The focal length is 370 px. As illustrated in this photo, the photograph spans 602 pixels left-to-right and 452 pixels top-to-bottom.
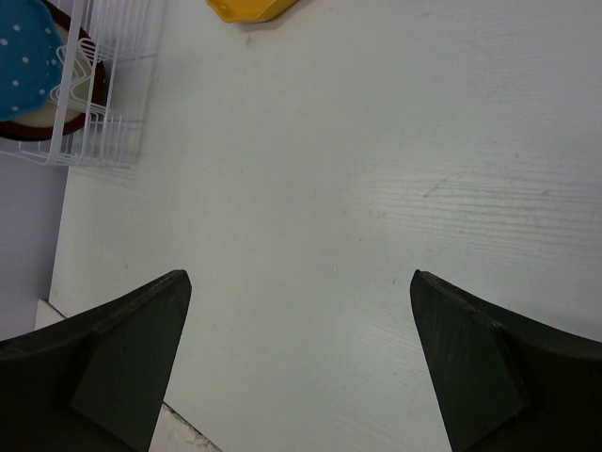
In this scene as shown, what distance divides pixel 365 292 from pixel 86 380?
24.0cm

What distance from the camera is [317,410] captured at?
315mm

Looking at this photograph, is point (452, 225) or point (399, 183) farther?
point (399, 183)

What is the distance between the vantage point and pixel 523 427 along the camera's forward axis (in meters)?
0.072

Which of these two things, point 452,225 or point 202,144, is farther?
point 202,144

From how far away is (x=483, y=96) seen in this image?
25.3 cm

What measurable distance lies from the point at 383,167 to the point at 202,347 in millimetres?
281

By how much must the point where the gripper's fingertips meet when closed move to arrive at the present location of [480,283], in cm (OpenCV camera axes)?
(12.1, 1.9, 9.5)

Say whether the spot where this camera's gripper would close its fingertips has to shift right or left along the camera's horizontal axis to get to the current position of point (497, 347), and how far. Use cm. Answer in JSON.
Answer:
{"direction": "right", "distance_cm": 4.4}

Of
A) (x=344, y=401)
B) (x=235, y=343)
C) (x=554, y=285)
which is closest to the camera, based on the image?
(x=554, y=285)

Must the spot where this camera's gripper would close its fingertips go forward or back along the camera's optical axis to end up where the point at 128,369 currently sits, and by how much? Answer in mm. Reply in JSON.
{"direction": "back", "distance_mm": 52}

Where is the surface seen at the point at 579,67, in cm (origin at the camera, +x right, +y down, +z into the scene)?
(17.0, -9.4, 22.0)

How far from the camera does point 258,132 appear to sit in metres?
0.388

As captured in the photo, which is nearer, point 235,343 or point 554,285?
point 554,285

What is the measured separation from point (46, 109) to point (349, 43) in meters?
0.506

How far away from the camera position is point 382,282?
11.32 inches

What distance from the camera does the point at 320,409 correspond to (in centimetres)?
31.4

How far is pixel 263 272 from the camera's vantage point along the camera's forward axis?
36.7 centimetres

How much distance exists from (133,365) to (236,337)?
29.6 centimetres

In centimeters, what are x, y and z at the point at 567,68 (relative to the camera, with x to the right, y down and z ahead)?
(16.5, -9.5, 22.4)

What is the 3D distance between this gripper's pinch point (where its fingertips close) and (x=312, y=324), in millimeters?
189

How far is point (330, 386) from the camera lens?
309 mm

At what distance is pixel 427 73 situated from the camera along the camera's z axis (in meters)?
0.279

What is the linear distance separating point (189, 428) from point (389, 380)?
10.46 inches

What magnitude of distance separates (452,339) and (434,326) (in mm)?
16

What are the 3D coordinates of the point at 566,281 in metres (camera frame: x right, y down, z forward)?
(0.158, 0.033, 0.215)

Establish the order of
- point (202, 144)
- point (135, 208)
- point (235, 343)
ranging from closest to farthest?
point (235, 343)
point (202, 144)
point (135, 208)
